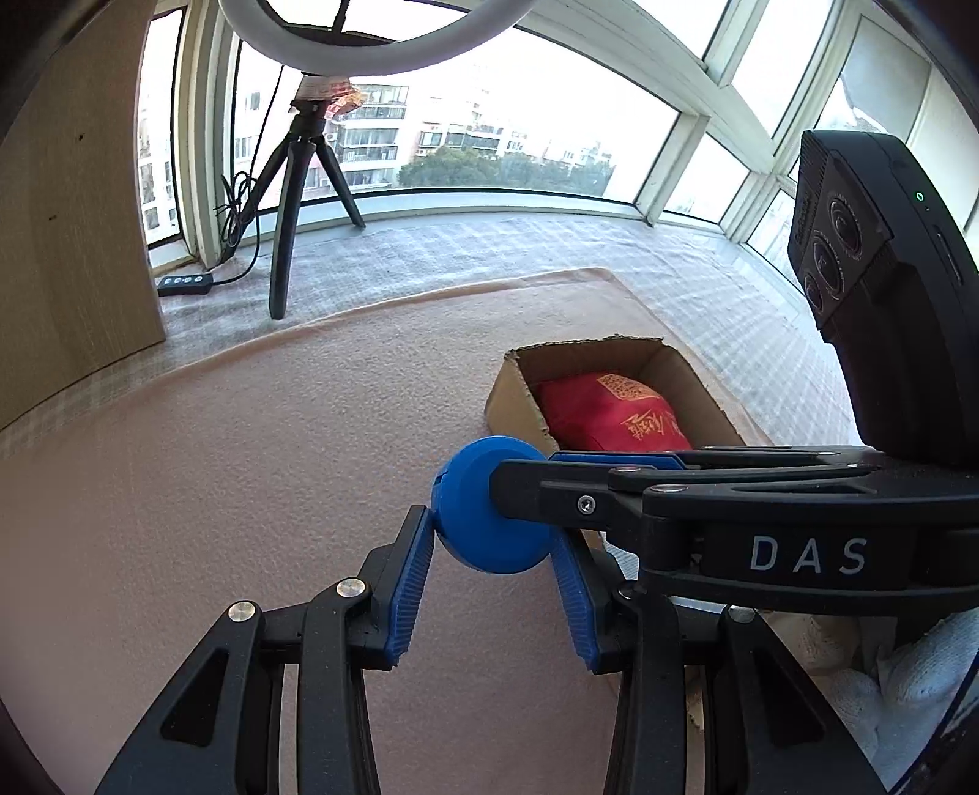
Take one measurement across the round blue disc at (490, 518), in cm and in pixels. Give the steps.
Real size ≈ 4.7 cm
Opposite edges: (483, 437), (496, 573)
Size in the image = √((496 - 483)² + (573 - 437)²) = 137 px
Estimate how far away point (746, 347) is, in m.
0.531
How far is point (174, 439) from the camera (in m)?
0.195
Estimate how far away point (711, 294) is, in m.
0.624
